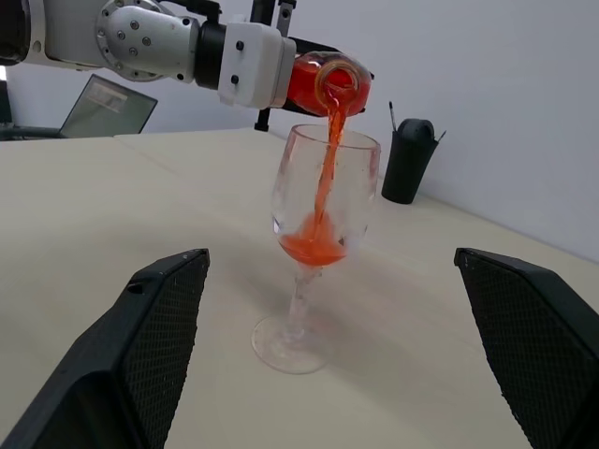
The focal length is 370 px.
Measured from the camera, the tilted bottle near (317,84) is 25.5 centimetres away.
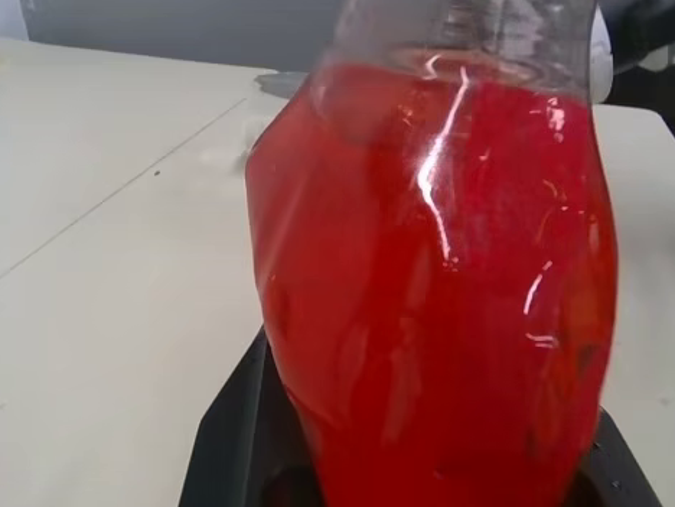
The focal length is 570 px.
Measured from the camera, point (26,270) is 29.5 centimetres away.
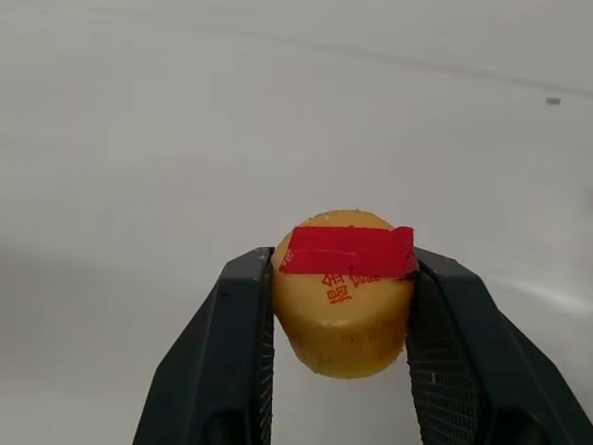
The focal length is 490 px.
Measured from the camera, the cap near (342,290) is 8.3 centimetres away.
